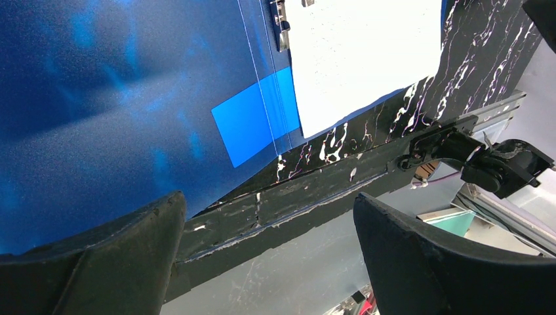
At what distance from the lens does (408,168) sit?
51.1cm

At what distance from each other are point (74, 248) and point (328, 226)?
0.442m

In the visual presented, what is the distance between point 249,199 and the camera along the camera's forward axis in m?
0.341

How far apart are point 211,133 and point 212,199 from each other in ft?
0.258

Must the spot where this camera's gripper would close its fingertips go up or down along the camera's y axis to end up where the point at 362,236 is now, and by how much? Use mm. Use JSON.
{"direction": "down", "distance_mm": 19}

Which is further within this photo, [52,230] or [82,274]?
[52,230]

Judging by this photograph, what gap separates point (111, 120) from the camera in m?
0.209

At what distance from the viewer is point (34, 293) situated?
2.18 inches

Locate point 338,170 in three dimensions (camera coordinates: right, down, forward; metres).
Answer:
(0.095, 0.014, 0.411)

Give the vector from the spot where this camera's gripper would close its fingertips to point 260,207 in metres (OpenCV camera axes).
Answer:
(-0.013, 0.041, 0.211)

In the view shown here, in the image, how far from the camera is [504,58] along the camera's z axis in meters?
0.499

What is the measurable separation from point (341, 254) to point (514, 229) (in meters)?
0.500

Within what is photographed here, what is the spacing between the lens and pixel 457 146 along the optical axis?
493 millimetres

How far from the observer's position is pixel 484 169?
0.447m

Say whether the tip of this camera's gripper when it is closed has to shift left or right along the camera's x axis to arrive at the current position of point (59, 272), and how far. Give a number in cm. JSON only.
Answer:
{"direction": "left", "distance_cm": 4.4}

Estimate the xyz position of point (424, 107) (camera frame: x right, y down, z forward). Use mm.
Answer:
(239, -82, 443)

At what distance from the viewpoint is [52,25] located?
0.538 feet

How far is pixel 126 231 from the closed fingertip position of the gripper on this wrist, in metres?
0.074

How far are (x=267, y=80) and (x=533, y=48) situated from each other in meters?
0.597

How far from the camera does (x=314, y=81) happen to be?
28.7 centimetres

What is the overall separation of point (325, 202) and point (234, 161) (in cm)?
19.4

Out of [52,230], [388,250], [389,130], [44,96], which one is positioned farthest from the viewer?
[389,130]

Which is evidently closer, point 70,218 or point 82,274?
point 82,274

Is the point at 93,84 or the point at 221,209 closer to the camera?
the point at 93,84

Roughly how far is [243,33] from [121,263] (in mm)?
195

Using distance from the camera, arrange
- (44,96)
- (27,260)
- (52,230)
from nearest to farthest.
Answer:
(27,260)
(44,96)
(52,230)

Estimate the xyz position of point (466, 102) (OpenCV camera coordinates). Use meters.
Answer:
(0.354, -0.106, 0.512)
